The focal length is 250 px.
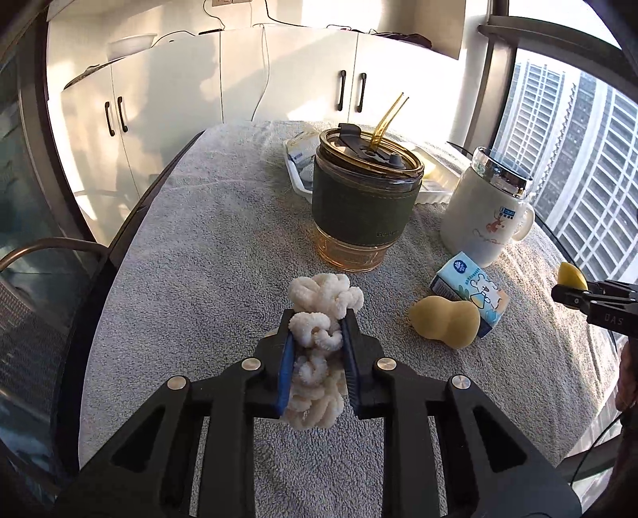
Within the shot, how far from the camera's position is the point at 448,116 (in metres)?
0.68

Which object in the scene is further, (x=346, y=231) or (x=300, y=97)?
(x=300, y=97)

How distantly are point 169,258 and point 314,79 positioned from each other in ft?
2.08

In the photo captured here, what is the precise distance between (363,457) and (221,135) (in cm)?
60.7

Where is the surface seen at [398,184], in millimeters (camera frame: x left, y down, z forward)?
(-56, -48, 157)

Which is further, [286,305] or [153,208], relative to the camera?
[153,208]

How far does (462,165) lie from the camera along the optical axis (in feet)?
1.57

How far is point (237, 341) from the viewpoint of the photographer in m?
0.17

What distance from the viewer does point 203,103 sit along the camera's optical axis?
0.57m

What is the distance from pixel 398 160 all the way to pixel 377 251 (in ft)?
0.25

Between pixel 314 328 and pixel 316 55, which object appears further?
pixel 316 55

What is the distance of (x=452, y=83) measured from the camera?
58.6 centimetres

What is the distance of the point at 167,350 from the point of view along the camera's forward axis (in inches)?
6.18

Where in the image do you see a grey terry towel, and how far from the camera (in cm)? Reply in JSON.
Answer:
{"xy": [207, 247], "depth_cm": 23.8}

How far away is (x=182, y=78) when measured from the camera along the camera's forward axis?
0.50 m

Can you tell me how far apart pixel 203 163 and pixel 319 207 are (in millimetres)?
302

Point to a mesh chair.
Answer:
(36, 319)

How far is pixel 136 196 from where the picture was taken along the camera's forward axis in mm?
742

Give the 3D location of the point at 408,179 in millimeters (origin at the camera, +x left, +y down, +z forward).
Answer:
(-63, -52, 157)
